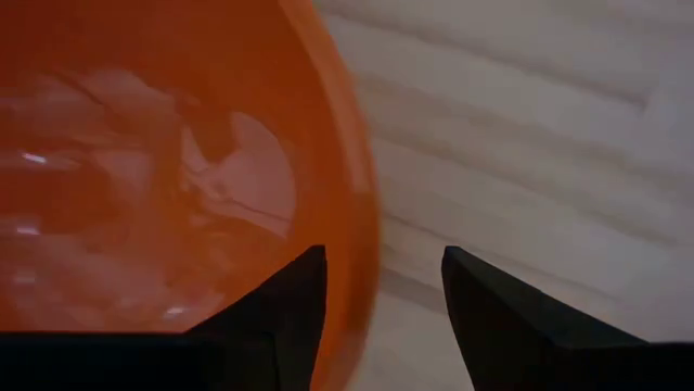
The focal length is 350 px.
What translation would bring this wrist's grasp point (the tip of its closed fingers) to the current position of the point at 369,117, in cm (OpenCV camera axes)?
(0.0, -6.1, 7.9)

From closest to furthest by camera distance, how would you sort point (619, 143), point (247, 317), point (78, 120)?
point (247, 317) < point (619, 143) < point (78, 120)

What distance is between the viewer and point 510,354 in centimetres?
6.8

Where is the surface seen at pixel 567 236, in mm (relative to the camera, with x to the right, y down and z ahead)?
(108, 19, 172)

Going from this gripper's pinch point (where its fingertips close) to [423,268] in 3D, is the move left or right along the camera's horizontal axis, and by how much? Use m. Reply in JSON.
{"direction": "right", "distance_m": 0.030}

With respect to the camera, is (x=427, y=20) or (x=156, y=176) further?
(x=156, y=176)

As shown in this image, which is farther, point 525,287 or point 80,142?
point 80,142

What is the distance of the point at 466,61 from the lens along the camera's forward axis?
17.3 centimetres

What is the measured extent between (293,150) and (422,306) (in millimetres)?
111

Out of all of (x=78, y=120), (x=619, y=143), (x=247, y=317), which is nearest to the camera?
(x=247, y=317)

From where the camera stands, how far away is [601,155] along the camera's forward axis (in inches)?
6.44

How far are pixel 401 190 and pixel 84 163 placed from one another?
7.49 inches

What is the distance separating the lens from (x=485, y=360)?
3.04 inches

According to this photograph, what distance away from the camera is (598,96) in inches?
6.34

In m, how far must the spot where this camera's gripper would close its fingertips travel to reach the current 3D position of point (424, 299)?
0.097

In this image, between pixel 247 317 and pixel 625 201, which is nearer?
pixel 247 317

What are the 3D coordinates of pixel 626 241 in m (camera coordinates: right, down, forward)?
(0.132, 0.021, 0.166)

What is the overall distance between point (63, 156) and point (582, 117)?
0.285 meters

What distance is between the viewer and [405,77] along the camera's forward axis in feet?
0.596

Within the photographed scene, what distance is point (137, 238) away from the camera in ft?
0.687

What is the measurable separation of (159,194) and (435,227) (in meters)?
0.161

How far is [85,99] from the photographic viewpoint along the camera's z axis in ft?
0.674

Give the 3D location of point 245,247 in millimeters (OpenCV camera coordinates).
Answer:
(-59, 28, 199)

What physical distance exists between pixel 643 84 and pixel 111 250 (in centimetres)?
29.2

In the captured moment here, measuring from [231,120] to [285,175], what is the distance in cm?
4.4

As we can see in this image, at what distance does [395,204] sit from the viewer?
0.191 metres

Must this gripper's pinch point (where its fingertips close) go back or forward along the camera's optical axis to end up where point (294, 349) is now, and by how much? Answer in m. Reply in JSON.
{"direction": "back", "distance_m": 0.042}
